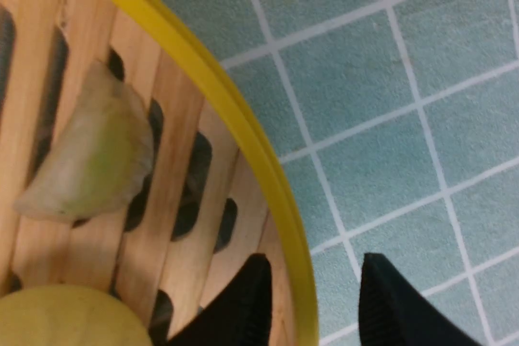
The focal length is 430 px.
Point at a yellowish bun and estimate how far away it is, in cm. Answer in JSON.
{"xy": [61, 317], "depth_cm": 11.0}
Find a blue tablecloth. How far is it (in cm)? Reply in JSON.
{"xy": [384, 168], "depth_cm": 17.5}
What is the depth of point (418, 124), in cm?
17.4
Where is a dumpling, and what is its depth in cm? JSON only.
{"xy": [90, 158], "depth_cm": 11.3}
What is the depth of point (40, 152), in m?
0.125
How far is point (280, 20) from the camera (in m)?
0.157
